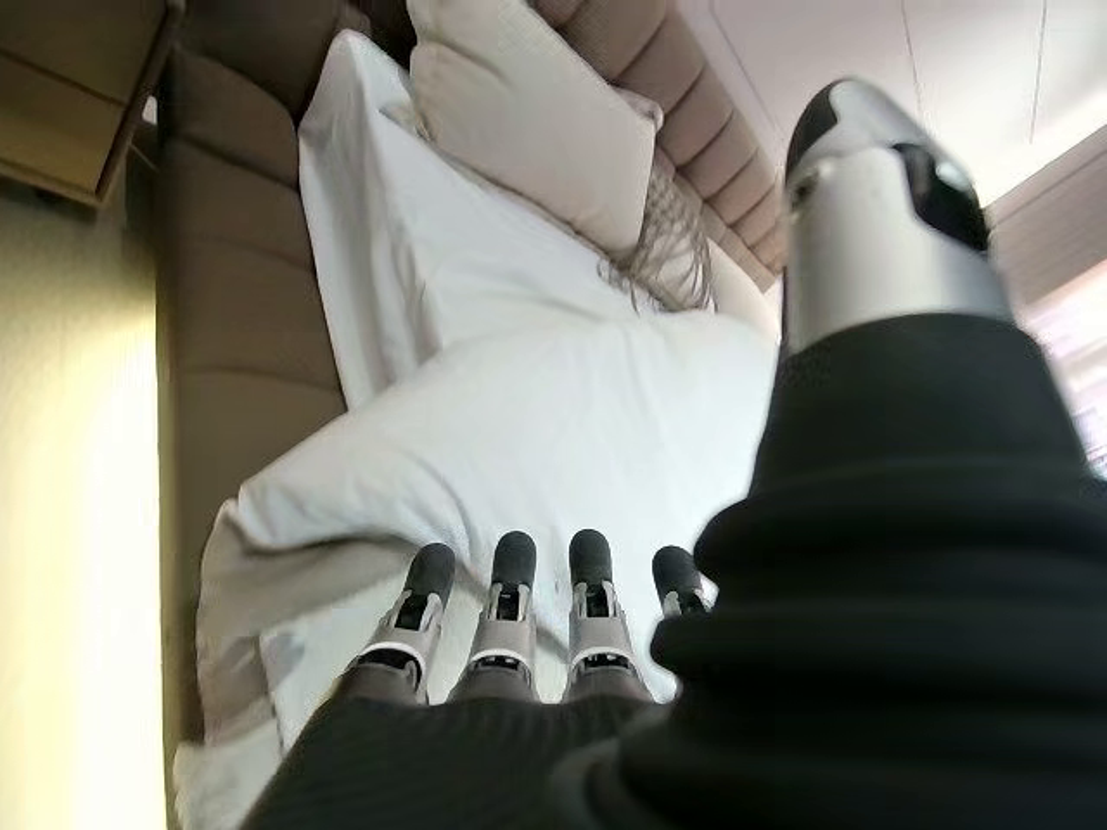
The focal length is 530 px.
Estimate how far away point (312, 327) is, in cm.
67.9
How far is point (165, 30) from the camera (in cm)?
61.8
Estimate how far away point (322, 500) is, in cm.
40.1
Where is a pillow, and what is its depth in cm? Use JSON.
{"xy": [509, 102], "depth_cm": 86.7}
